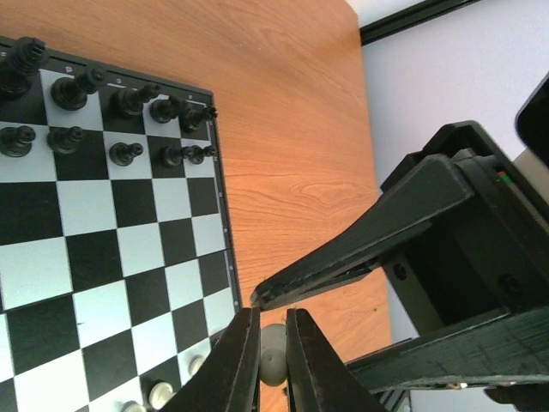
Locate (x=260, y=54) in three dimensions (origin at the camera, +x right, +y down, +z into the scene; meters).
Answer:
(-0.013, -0.180, 0.394)

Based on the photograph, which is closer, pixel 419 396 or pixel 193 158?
pixel 193 158

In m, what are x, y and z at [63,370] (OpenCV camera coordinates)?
(-0.113, 0.089, 0.181)

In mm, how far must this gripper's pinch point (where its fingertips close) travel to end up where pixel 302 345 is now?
26

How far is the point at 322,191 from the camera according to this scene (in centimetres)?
48.7

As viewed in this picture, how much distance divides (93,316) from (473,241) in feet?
0.66

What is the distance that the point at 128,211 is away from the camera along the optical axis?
22.2 centimetres

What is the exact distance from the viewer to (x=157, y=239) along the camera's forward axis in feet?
0.78

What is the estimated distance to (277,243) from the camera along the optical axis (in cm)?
38.5

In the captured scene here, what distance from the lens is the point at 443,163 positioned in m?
0.11

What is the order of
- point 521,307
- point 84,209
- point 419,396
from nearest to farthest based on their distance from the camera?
1. point 521,307
2. point 84,209
3. point 419,396

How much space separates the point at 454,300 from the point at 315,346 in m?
0.10

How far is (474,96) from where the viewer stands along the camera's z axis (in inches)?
25.31

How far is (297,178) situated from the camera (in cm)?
43.4

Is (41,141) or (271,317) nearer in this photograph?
(41,141)

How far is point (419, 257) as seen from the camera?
5.81 inches

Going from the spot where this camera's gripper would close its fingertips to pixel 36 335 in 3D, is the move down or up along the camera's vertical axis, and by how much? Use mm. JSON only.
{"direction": "down", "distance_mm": 32}

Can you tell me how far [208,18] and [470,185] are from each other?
0.31 meters

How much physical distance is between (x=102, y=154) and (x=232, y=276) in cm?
14.7

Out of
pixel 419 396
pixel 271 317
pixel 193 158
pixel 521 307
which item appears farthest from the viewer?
pixel 419 396

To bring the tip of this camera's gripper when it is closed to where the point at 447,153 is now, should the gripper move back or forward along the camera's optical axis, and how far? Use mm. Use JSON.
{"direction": "forward", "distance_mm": 41}

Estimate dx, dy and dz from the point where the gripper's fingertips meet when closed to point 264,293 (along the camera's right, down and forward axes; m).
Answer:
(-0.003, -0.008, 0.008)

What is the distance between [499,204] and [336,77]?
51.9 centimetres

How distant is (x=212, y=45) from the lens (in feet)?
1.08

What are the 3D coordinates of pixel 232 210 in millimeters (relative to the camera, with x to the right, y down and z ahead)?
(-38, 3, 328)

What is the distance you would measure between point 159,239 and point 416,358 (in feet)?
0.62

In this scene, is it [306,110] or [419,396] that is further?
[419,396]
